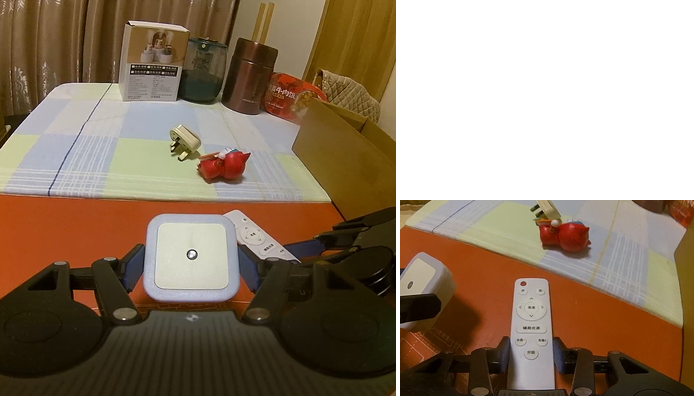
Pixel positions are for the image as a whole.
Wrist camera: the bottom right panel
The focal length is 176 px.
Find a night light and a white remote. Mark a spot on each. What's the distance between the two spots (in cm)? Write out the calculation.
Night light: pixel (421, 287), depth ~ 11.7 cm
White remote: pixel (531, 322), depth ~ 15.5 cm
Gap across the image ~ 9.0 cm
Depth gap = 15.5 - 11.7 = 3.8 cm
Distance = sqrt(gap across the image**2 + depth gap**2) = sqrt(9.0**2 + 3.8**2) = 9.8 cm
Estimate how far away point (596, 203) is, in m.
0.322
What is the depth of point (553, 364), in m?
0.131
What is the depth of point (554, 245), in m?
0.241
